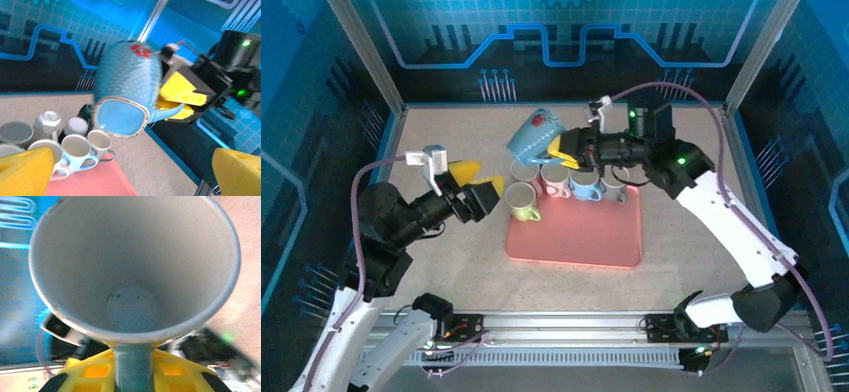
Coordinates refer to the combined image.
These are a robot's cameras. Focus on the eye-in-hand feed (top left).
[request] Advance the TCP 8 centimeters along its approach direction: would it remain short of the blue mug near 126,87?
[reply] no
